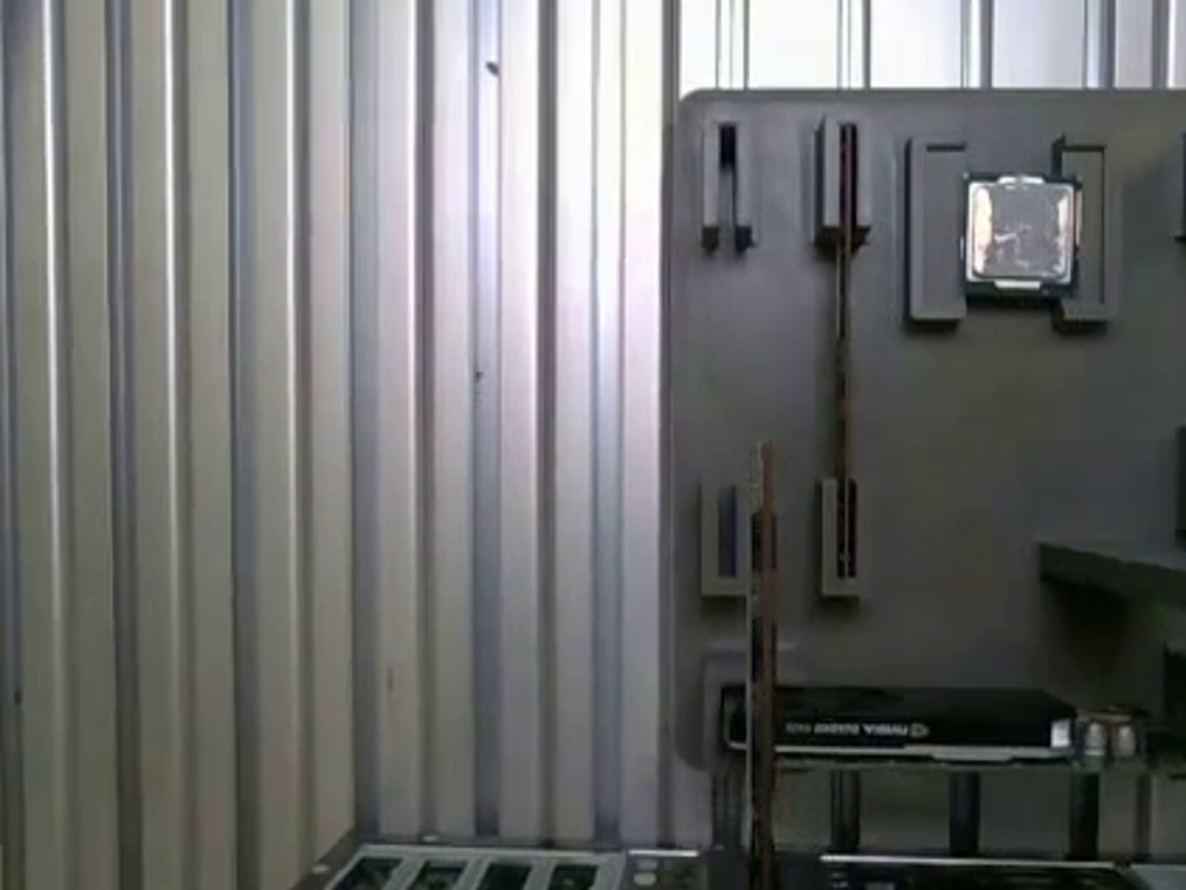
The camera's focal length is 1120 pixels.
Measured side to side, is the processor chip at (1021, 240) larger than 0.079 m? Nope.
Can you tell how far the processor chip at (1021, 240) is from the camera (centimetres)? 33.6
